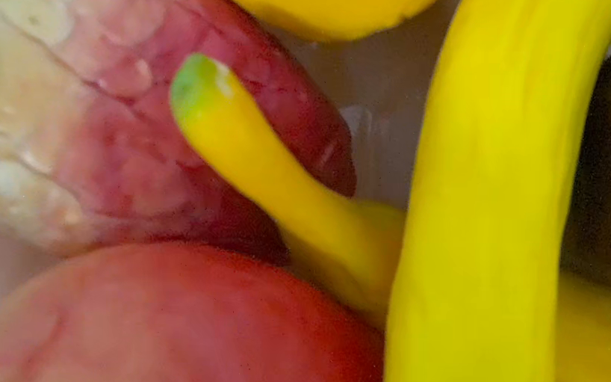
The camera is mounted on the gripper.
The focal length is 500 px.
distance from camera to the long yellow curved banana at (479,229)? [centimeters]
6.7
How far away from the viewer does point (170,10) sit? [centimeters]
8.9
Guess how far point (449,98) is from the lens. [centimeters]
7.1
Looking at this photo, what's the depth of point (249,330)? [centimeters]
8.3
Estimate depth: point (544,81). [centimeters]
6.6
What distance separates point (517,115) from the camera? [centimeters]
6.6
